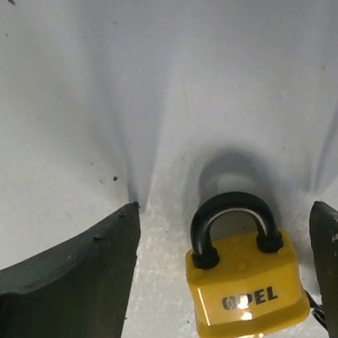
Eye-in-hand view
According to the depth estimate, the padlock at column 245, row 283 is 140 millimeters from the camera.
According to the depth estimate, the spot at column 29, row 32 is 119 millimeters from the camera.
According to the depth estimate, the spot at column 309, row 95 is 123 millimeters from the camera.
